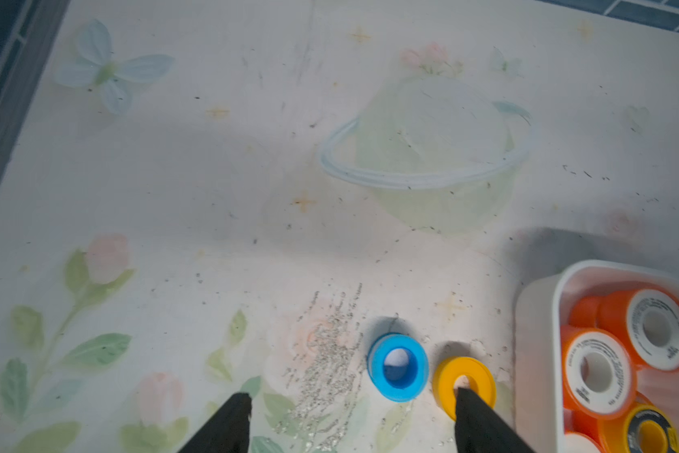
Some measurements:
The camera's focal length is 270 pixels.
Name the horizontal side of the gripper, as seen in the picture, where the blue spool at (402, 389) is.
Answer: Right
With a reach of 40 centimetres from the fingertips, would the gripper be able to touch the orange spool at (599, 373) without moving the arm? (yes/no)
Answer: Yes
